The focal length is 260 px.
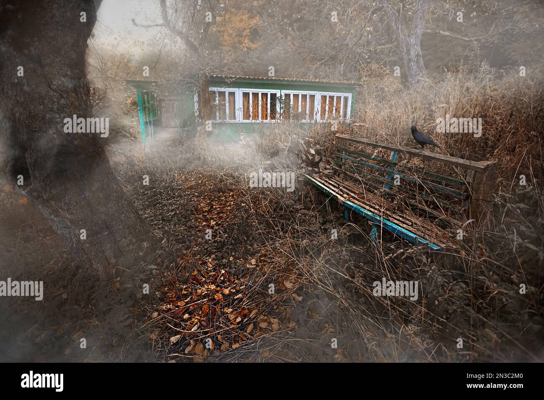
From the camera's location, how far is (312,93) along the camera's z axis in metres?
10.2

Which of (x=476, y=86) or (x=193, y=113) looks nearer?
(x=476, y=86)

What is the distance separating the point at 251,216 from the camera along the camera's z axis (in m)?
4.10

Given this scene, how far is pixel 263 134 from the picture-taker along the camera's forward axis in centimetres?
747

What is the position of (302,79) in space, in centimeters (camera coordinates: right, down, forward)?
(116, -454, 976)

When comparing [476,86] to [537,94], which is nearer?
[537,94]

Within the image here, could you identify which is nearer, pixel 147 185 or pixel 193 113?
pixel 147 185

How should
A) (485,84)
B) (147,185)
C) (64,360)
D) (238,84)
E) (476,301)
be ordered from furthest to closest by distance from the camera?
(238,84) > (147,185) > (485,84) > (64,360) > (476,301)

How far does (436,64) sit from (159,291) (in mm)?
17794

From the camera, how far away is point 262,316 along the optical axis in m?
2.64

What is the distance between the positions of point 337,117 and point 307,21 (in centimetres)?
1218

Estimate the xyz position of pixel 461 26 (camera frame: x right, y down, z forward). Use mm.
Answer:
(10127, -9279, 13789)

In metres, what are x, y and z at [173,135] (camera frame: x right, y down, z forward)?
(-4.22, -2.75, 11.07)

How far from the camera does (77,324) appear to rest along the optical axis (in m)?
2.60

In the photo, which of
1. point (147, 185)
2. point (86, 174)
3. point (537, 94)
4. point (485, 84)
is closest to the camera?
point (86, 174)

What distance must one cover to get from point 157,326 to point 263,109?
8641 mm

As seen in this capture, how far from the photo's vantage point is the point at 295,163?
5234mm

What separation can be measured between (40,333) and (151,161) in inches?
200

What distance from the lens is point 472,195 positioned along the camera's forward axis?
88.8 inches

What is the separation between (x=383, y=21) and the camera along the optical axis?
1416 cm

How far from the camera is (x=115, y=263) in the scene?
3.05 meters

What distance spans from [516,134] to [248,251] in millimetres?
3814

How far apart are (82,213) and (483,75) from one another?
6771 mm
